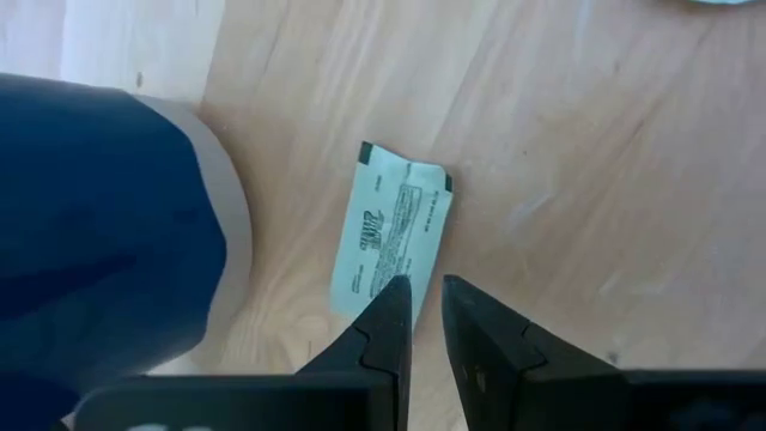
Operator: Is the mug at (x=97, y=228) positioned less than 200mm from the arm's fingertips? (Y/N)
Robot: Y.
